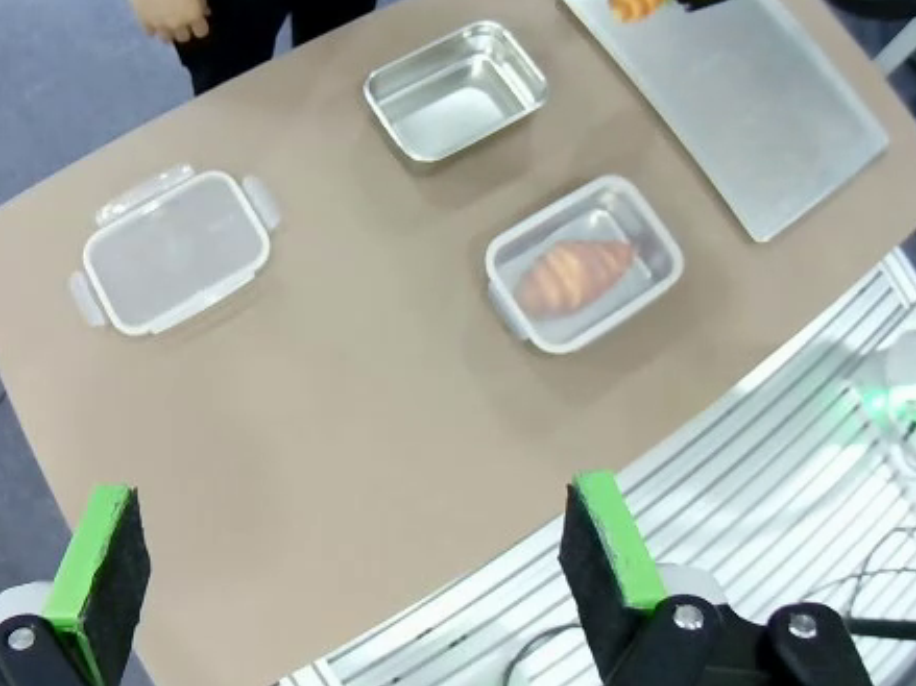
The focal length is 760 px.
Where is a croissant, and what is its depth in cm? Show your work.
Position in the image: (574, 272)
Edge pixels: (555, 245), (592, 301)
Size in pixels = √((592 - 555)² + (301 - 245)²) = 67 px
Actual size ≈ 7.0 cm
Depth = focal length × actual size / size in pixels = 760 × 7.0 / 67 = 79.4 cm
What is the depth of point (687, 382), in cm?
75.3
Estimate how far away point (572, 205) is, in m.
0.761
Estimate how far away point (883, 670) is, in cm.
76.3
